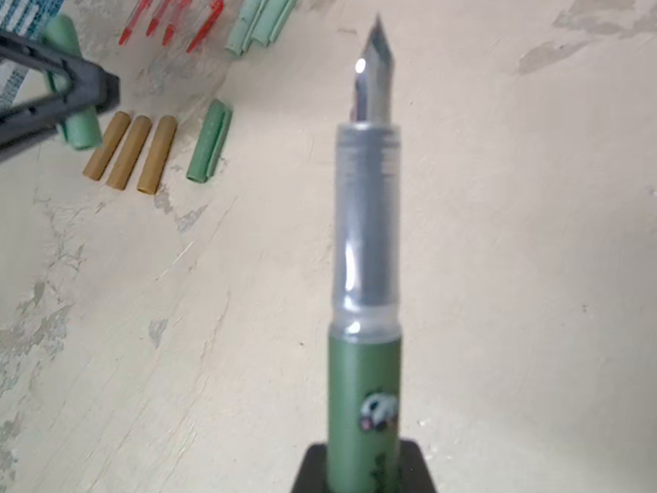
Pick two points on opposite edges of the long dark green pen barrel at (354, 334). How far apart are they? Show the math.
True size ≈ 1.1 cm
Endpoints: (328, 334), (401, 335)
Apparent size = √((401 − 328)² + (335 − 334)²) = 73 px
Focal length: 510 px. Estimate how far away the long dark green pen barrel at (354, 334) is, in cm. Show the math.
Depth = focal length × true size / apparent size = 510 × 1.1 / 73 = 7.7 cm
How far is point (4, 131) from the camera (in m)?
0.22
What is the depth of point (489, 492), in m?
0.20
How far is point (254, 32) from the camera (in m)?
0.37
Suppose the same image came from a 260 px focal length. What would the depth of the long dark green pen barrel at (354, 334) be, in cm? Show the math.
Depth = focal length × true size / apparent size = 260 × 1.1 / 73 = 3.9 cm
